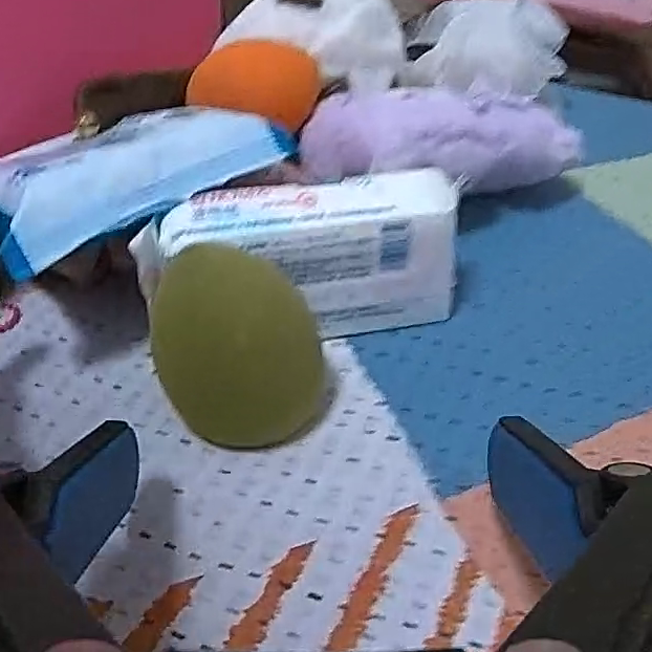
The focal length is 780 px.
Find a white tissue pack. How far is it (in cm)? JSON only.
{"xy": [324, 245], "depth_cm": 19.8}
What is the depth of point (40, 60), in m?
0.310
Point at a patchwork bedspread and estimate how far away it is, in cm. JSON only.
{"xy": [586, 287], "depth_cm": 23.7}
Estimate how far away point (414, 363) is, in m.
0.209
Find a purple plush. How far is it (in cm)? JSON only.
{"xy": [429, 135], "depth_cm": 23.0}
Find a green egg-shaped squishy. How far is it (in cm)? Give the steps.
Pixel: (240, 350)
Edges: (214, 243), (259, 449)
Span in pixels = sqrt((259 - 214)^2 + (449 - 243)^2) = 211 px
Actual span: about 4.9 cm
Distance = focal length * actual span / span in pixels = 780 * 4.9 / 211 = 18.1 cm
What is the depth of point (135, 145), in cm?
20.9
